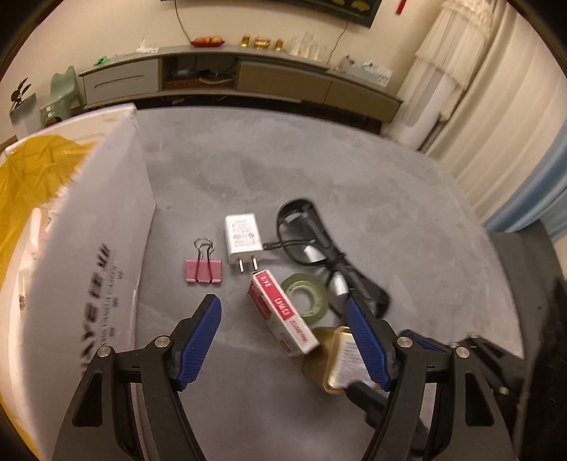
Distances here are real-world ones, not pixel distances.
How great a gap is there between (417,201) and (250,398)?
0.398 metres

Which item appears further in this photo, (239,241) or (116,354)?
(239,241)

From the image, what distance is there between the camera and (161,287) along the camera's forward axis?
0.172 m

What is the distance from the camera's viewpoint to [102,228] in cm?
10.0

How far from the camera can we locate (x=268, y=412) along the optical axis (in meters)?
0.135

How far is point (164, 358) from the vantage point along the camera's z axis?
0.064 m

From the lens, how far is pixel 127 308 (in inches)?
5.23

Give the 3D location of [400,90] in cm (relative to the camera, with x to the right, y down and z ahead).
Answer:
(93.9, -119.9, 124.8)

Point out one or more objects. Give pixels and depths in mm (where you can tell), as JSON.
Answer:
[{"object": "pink binder clip", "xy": [203, 271], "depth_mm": 181}, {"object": "white charger plug", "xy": [242, 241], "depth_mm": 192}, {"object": "white cardboard box", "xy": [106, 227], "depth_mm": 105}, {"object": "yellow bag", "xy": [32, 180]}]

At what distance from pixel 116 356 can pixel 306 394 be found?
15.0 centimetres

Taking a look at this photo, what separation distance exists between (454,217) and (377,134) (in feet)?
4.893

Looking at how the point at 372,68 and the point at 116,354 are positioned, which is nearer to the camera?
the point at 116,354

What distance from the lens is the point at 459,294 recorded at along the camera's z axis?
0.250 m

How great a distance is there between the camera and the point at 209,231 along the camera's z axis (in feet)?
0.706

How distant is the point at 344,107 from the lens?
1258 mm

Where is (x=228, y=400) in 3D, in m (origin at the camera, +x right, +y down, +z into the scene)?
(-0.043, 0.127, 0.135)

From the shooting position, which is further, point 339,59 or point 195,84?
point 339,59

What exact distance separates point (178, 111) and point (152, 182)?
21.5 cm
